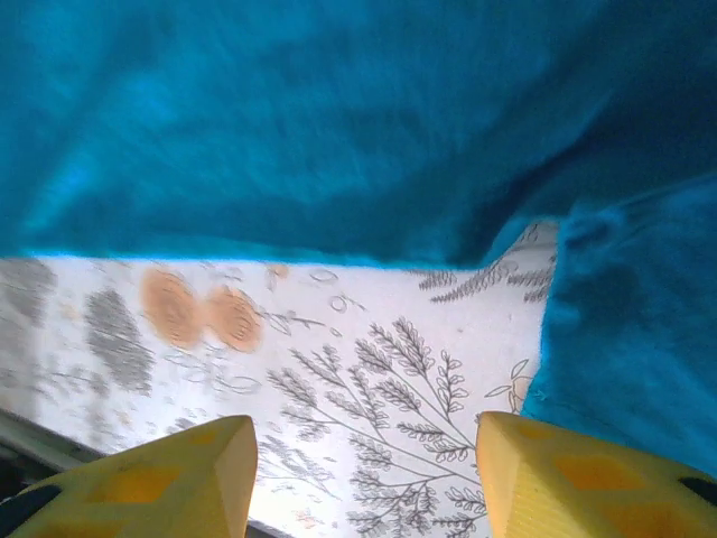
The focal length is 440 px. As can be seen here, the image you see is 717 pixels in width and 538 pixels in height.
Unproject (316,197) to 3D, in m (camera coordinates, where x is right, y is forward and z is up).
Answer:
(-0.015, 0.148, 0.024)

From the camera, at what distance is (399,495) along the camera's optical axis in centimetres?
17.1

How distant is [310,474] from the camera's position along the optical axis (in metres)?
0.192

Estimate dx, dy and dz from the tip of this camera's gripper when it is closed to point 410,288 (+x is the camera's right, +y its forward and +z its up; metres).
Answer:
(0.015, 0.050, 0.029)

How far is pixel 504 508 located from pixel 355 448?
0.104 meters

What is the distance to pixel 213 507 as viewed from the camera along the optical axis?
0.070 m

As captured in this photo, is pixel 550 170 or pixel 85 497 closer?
pixel 85 497

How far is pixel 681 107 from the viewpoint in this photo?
95 mm

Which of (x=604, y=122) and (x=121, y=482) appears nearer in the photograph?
(x=121, y=482)

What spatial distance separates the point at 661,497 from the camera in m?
0.059

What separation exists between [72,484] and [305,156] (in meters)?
0.110

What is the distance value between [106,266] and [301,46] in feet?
0.524

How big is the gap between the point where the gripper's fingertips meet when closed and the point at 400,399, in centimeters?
6.6

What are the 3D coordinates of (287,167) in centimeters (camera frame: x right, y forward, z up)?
(-2.6, 15.1, 3.5)

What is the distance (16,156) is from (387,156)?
8.66 inches

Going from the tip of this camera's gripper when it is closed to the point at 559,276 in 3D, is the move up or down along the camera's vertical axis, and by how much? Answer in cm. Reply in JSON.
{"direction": "up", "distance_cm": 3.4}

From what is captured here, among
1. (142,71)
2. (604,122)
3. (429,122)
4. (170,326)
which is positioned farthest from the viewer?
(170,326)

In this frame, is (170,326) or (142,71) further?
(170,326)

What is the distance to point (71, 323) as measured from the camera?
0.260 meters

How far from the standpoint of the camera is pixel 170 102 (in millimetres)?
167

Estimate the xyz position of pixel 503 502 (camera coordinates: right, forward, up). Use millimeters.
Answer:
(26, 79, -43)

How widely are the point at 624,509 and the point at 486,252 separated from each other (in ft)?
0.224

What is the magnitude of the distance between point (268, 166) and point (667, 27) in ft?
0.385

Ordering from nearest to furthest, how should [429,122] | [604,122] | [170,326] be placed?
[604,122] < [429,122] < [170,326]

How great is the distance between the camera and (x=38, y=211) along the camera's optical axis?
0.229 m

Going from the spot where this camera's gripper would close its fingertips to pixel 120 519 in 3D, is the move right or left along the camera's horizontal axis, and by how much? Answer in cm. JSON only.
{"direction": "left", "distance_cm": 3.4}

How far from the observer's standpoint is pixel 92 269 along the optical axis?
9.17 inches
